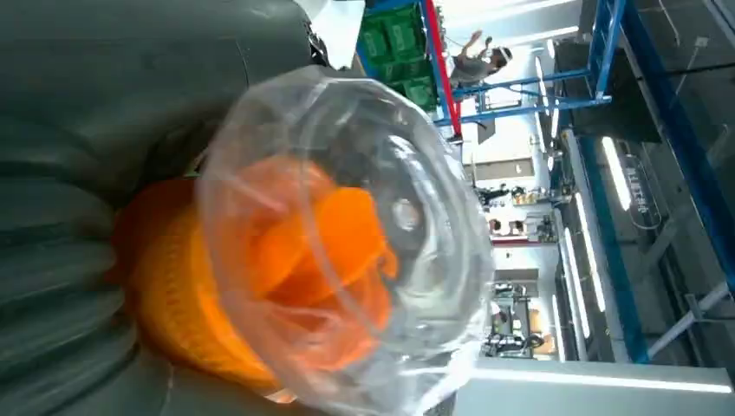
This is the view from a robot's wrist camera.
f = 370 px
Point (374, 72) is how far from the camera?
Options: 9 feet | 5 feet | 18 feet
9 feet
